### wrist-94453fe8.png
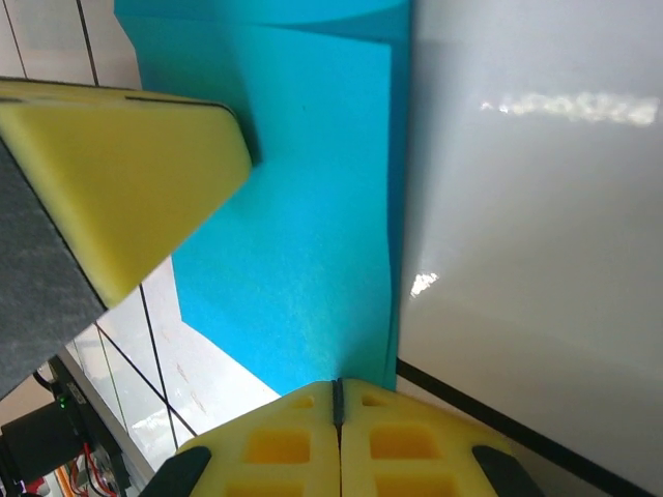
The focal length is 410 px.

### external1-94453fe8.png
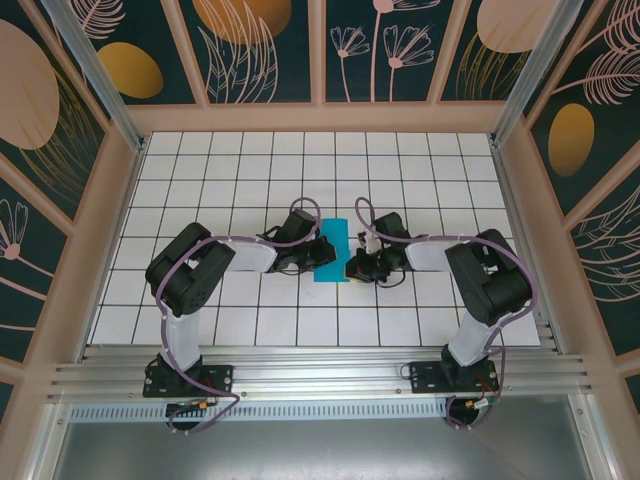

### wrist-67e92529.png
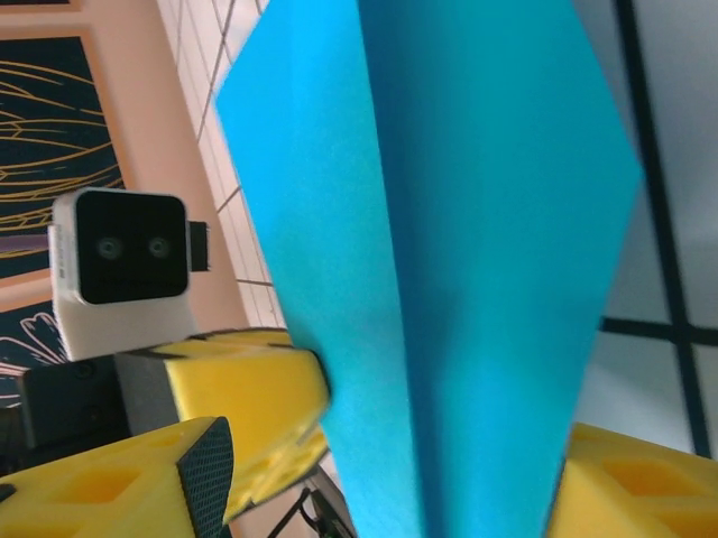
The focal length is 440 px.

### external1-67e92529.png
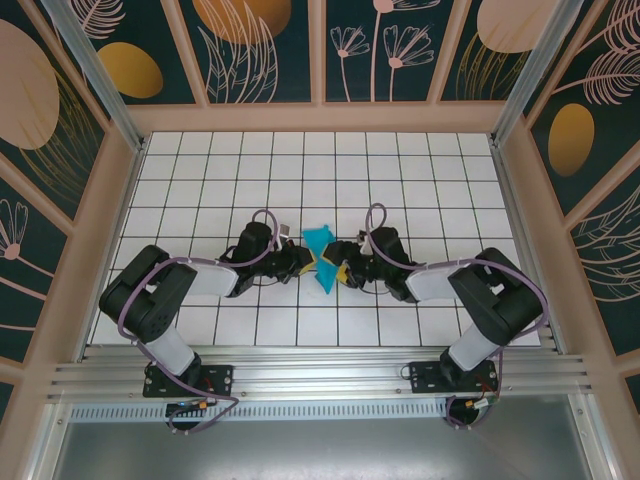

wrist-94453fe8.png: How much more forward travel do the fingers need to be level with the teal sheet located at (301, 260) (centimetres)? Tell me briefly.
The axial distance from the jaws to the teal sheet located at (301, 260) is 1.1 cm.

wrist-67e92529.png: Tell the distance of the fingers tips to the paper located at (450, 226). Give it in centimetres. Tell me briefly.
The gap between the jaw tips and the paper located at (450, 226) is about 4.7 cm.

